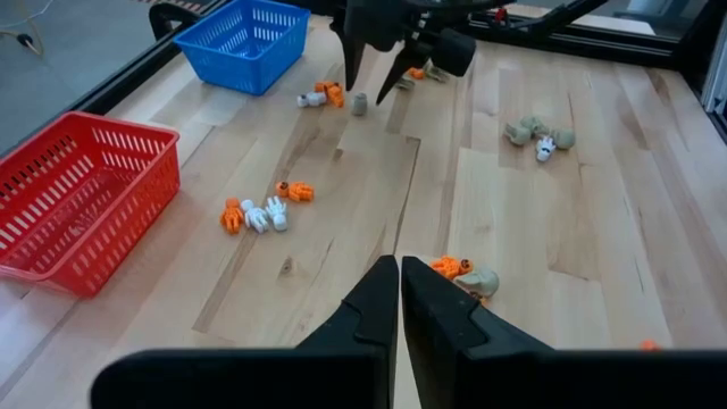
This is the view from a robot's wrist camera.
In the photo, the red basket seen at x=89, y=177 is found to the left of the gripper.
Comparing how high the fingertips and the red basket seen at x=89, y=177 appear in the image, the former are lower.
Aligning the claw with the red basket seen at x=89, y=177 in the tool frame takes 10.9 inches to the left and 1.4 inches down.
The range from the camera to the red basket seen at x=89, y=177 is 13.7 inches.
